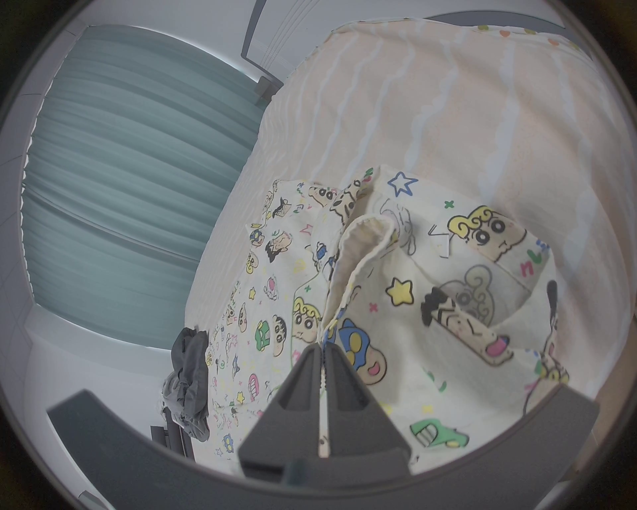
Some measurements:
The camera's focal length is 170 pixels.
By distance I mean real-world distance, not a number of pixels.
range pixel (255,386) to pixel (238,125): 165.9 cm
pixel (255,386) depth (from camera): 21.5 cm
distance from camera to pixel (316,201): 22.4 cm
distance camera to pixel (208,181): 123.5 cm
pixel (238,125) range from camera: 112.8 cm
farther from camera (pixel (267,182) vs pixel (319,144)): pixel (267,182)
range to pixel (186,120): 90.1 cm
true distance pixel (267,182) to pixel (208,181): 118.2 cm
